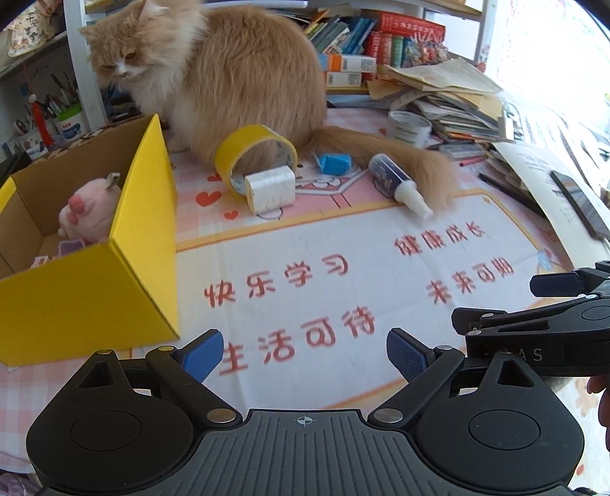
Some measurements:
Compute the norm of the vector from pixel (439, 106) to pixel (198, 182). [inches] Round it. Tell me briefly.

roughly 18 inches

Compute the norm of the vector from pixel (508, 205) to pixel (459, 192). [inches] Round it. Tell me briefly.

roughly 4 inches

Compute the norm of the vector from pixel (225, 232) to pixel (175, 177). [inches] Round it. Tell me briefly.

roughly 6 inches

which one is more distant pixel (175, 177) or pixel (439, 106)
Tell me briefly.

pixel (439, 106)

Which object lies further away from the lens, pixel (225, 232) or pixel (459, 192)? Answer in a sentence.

That's pixel (459, 192).

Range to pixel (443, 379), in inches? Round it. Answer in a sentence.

I'd say 3 inches.

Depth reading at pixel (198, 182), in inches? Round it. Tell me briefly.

Looks like 14 inches.

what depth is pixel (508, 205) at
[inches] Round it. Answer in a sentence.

Its depth is about 14 inches.

